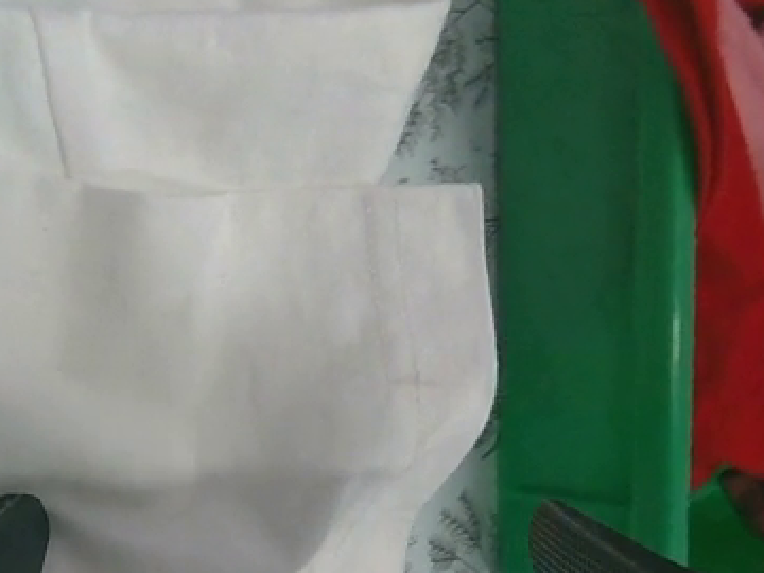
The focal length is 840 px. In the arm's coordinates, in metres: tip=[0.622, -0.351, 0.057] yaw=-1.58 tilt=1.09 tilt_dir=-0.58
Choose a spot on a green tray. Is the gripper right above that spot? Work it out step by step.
Green tray: at (593, 130)
Spot straight below the gripper: (220, 504)
Offset right in the picture ≈ 0.112 m
Offset up in the picture ≈ 0.092 m
Picture right, in the arm's axes = (cos(yaw), sin(yaw)) = (cos(-1.58), sin(-1.58)) = (-0.009, -1.000)
Picture up, in the arm's axes = (-sin(yaw), cos(yaw)) = (1.000, -0.009)
Move = offset right × picture right + offset up × picture up = 0.112 × (-0.009, -1.000) + 0.092 × (1.000, -0.009) = (0.091, -0.113) m
Target = tip + move = (0.622, -0.351) + (0.091, -0.113) = (0.713, -0.464) m
Distance to move = √(0.091² + (-0.113)²) = 0.145 m
Lined up (within 0.02 m)? 0.145 ≥ 0.02, so no
